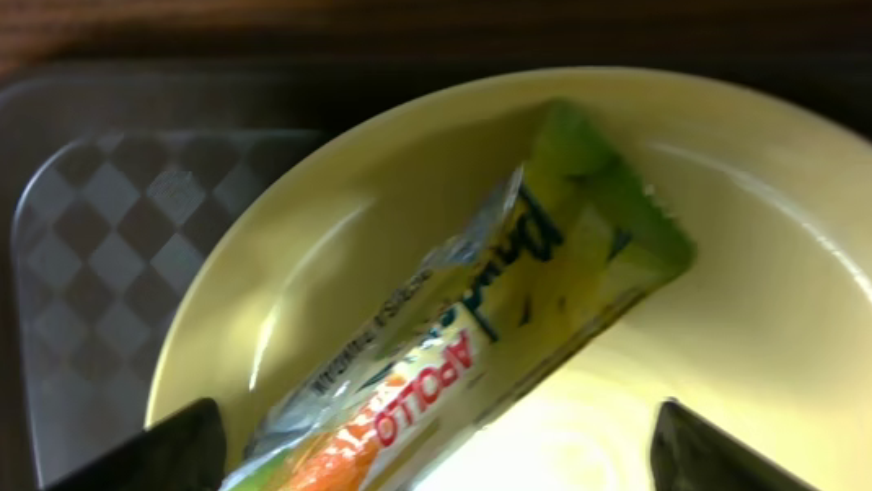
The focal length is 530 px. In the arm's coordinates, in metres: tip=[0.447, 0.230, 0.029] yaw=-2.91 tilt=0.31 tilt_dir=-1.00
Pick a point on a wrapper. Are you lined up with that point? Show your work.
Wrapper: at (569, 248)
Going straight down, the gripper lands at: (442, 398)
Offset right in the image ≈ 0.025 m
Offset up in the image ≈ 0.034 m
Image right, in the arm's axes = (cos(yaw), sin(yaw)) = (cos(-2.91), sin(-2.91)) = (-0.973, -0.230)
Image up, in the arm's axes = (-sin(yaw), cos(yaw)) = (0.230, -0.973)
Move = offset right × image right + offset up × image up = 0.025 × (-0.973, -0.230) + 0.034 × (0.230, -0.973) = (-0.017, -0.039) m
Goal = tip + move = (0.447, 0.230) + (-0.017, -0.039) = (0.430, 0.191) m
Distance to move = √((-0.017)² + (-0.039)²) = 0.043 m
Lined up (within 0.02 m)? 0.043 ≥ 0.02, so no
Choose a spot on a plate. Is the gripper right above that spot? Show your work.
Plate: at (797, 338)
Going straight down, the gripper lands at: (442, 398)
Offset right in the image ≈ 0.077 m
Offset up in the image ≈ 0.014 m
Image right, in the arm's axes = (cos(yaw), sin(yaw)) = (cos(-2.91), sin(-2.91)) = (-0.973, -0.230)
Image up, in the arm's axes = (-sin(yaw), cos(yaw)) = (0.230, -0.973)
Move = offset right × image right + offset up × image up = 0.077 × (-0.973, -0.230) + 0.014 × (0.230, -0.973) = (-0.072, -0.031) m
Goal = tip + move = (0.447, 0.230) + (-0.072, -0.031) = (0.375, 0.199) m
Distance to move = √((-0.072)² + (-0.031)²) = 0.078 m
Lined up (within 0.02 m)? 0.078 ≥ 0.02, so no
